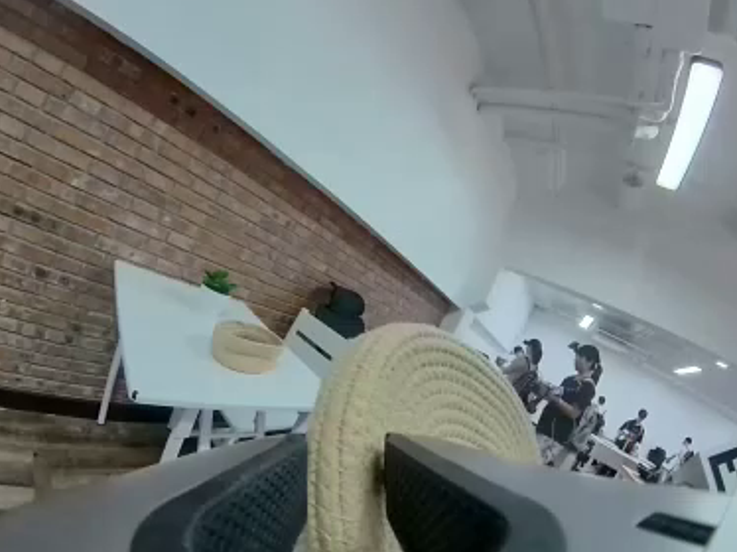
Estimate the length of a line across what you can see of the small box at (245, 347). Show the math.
Real size ≈ 18.7 cm
Edges: (213, 345), (282, 351)
Size in the image = sqrt((282 - 213)^2 + (351 - 345)^2) = 69 px
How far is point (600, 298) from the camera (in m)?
2.422
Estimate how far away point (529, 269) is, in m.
2.937
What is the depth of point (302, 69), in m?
1.065
